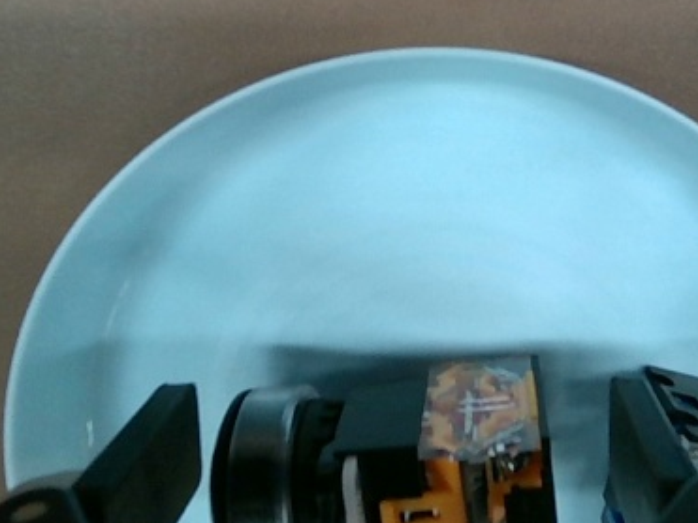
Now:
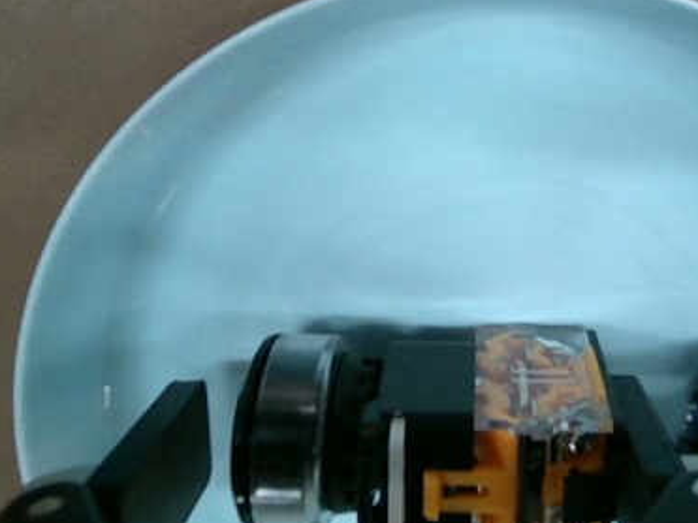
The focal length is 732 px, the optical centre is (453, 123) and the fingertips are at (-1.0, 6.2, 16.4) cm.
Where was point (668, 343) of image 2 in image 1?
[599, 373]
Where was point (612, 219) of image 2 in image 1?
[546, 263]
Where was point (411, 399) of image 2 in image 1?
[365, 437]
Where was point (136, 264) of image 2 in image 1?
[129, 294]
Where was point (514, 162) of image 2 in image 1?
[458, 215]
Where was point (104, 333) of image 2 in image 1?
[97, 356]
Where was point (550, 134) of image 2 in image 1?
[488, 190]
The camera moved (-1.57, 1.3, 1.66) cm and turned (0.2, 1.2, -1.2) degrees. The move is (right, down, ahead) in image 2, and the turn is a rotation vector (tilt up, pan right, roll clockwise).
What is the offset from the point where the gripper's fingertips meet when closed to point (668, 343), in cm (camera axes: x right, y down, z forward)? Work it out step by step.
In image 1: (599, 373)
Lens distortion: small
With the camera's turn undone = (599, 373) rotated by (-0.2, -1.2, 1.2) degrees = (578, 378)
Shift in x = 578 - 668 = -90 px
Pixels from centre = 578 - 453 = 125 px
Depth = (focal length * move right - pixels from centre * move ahead) / shift = (732 * (-1.57) - 125 * 1.66) / (-90) = (-1149.24 - 207.5) / (-90) = -1356.74 / (-90) = 15.1 cm
Right of the camera = (x - centre x) * depth / focal length = (668 - 453) * 15.1 / 732 = 4.4 cm
Down from the camera = (y - centre y) * depth / focal length = (343 - 123) * 15.1 / 732 = 4.5 cm
From the fingertips = (right, down, depth) - fingertips = (4.4, 4.5, 15.1) - (-1.0, 6.2, 16.4) = (5.4, -1.7, -1.3) cm
Between the fingers? no
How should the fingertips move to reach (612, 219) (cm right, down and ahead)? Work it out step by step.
In image 1: (546, 263)
Lens distortion: small
With the camera's turn undone = (546, 263) rotated by (-0.2, -1.2, 1.2) degrees = (528, 267)
Shift in x = 528 - 612 = -84 px
Pixels from centre = 528 - 453 = 75 px
Depth = (focal length * move right - pixels from centre * move ahead) / shift = (732 * (-1.57) - 75 * 1.66) / (-84) = (-1149.24 - 124.5) / (-84) = -1273.74 / (-84) = 15.2 cm
Right of the camera = (x - centre x) * depth / focal length = (612 - 453) * 15.2 / 732 = 3.3 cm
Down from the camera = (y - centre y) * depth / focal length = (219 - 123) * 15.2 / 732 = 2.0 cm
From the fingertips = (right, down, depth) - fingertips = (3.3, 2.0, 15.2) - (-1.0, 6.2, 16.4) = (4.3, -4.2, -1.2) cm
Between the fingers? no
